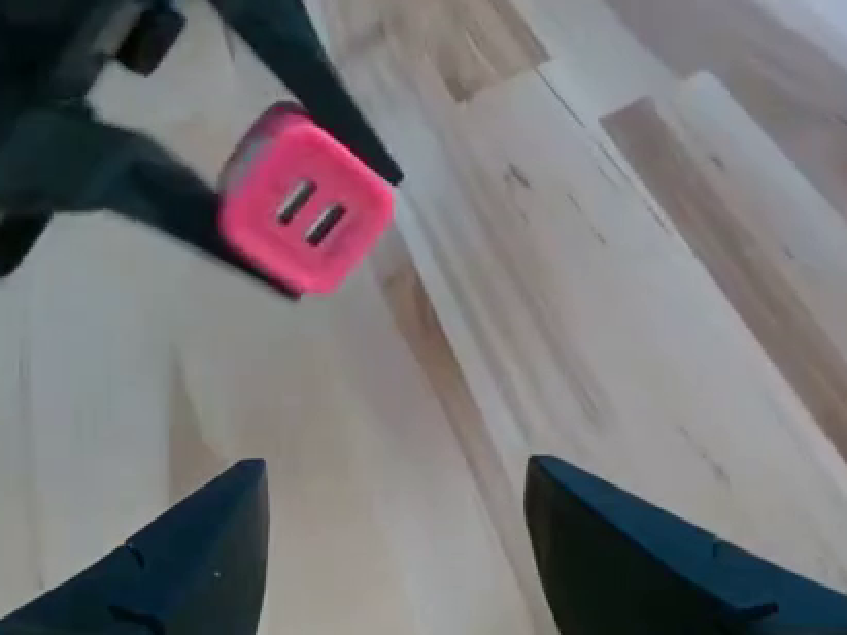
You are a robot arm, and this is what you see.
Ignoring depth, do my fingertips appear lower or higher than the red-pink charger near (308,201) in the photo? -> Lower.
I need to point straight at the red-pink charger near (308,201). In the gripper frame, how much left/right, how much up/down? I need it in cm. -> 2.0 left; 3.7 up
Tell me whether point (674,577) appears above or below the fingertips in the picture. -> Below.
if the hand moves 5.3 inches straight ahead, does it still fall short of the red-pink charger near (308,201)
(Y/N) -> N.
